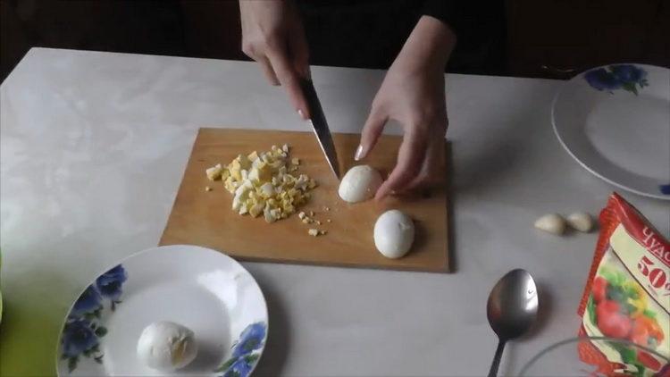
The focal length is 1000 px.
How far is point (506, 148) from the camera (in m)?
1.06
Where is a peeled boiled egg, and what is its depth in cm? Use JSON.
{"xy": [166, 346], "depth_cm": 85.5}
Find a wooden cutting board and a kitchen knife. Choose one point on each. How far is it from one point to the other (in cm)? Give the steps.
Wooden cutting board: at (291, 233), depth ≈ 97.5 cm
Kitchen knife: at (320, 125), depth ≈ 104.3 cm
Offset across the image ≈ 11.3 cm
Depth offset = 104.3 − 97.5 = 6.8 cm
Total distance = √(offset across the image² + depth offset²) = √(11.3² + 6.8²) = 13.2 cm
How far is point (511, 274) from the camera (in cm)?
91.4
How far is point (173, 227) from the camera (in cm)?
98.2
